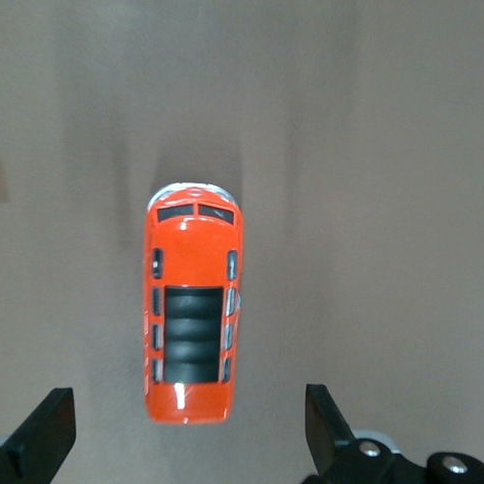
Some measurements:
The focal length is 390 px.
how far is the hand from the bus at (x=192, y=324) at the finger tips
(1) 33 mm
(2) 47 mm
1
